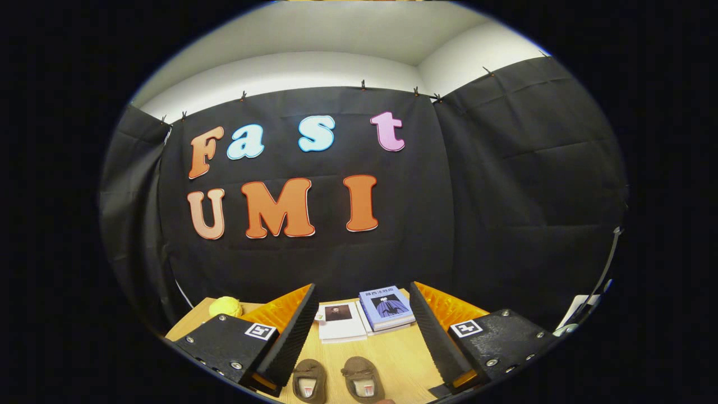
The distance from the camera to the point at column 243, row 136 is 77.4 cm.
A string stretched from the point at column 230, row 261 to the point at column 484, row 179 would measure 143.3 cm.
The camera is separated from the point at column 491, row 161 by 76.5 cm.
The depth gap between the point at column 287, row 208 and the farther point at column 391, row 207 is 12.7 cm.
